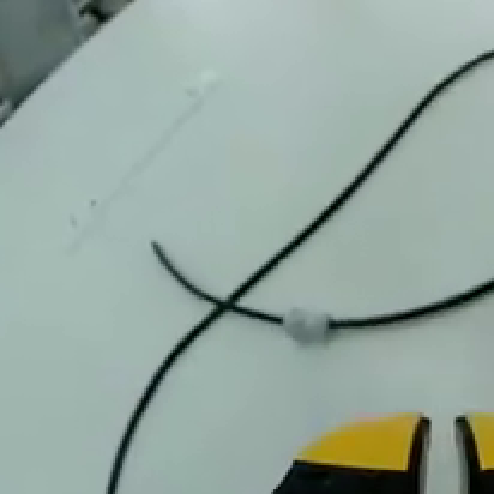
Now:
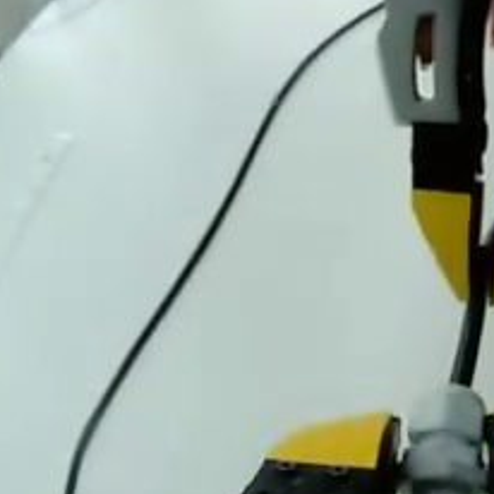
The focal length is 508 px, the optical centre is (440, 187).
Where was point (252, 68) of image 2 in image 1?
[405, 55]
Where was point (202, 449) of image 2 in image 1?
[287, 389]
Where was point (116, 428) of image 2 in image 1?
[207, 352]
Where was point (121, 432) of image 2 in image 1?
[210, 357]
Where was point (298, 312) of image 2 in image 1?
[408, 288]
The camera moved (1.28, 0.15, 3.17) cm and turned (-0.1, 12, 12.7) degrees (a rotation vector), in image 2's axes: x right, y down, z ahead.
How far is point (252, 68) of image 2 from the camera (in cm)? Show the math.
Match in image 1: (405, 55)
Lens distortion: too large to triangulate
Depth by eye ≈ 48.8 cm
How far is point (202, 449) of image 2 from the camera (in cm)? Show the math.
Match in image 1: (287, 389)
Lens distortion: too large to triangulate
Depth by eye ≈ 25.8 cm
